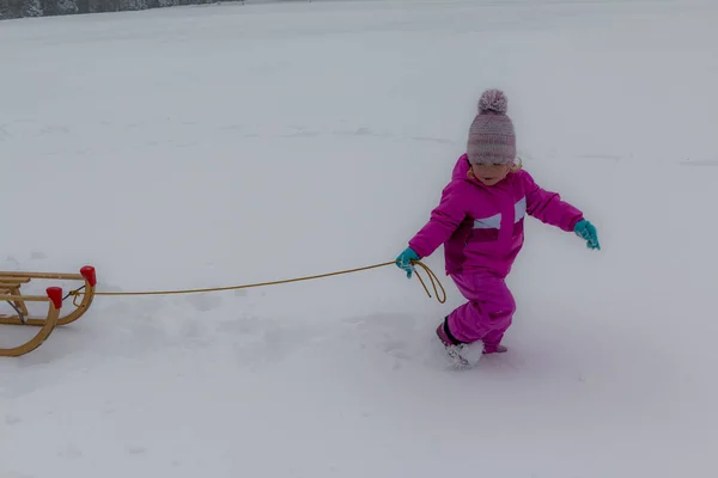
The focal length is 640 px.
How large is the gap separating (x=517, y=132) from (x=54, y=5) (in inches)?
1335

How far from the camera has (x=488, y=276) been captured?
116 inches

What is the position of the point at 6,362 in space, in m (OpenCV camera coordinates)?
(-1.76, 0.62, 3.20)

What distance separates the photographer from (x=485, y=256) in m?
2.93

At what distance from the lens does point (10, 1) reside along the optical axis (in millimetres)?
31766

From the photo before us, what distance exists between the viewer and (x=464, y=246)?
117 inches

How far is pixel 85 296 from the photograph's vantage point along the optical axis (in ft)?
11.1

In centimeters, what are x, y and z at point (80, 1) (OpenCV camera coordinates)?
(-1543, -1318, 3553)

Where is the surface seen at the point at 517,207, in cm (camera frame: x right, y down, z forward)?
(73, -15, 295)

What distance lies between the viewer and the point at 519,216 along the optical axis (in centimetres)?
297

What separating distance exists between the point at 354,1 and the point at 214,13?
818cm

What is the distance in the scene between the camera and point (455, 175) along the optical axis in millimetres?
2979

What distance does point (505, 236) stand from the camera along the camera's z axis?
2916 mm

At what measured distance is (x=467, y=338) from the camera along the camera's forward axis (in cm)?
308

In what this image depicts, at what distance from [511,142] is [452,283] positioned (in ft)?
4.95

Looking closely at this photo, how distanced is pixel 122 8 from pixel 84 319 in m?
37.9
